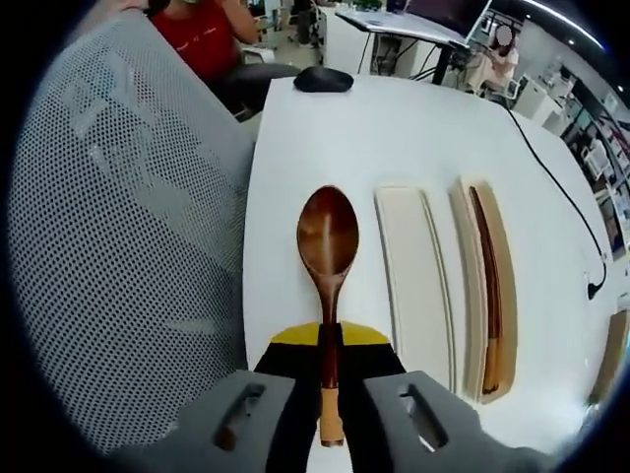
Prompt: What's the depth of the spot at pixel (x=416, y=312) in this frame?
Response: Around 155 millimeters.

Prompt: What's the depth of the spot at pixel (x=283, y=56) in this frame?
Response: Around 2248 millimeters.

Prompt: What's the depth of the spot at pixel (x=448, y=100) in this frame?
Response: Around 312 millimeters.

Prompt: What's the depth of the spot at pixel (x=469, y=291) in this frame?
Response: Around 159 millimeters.

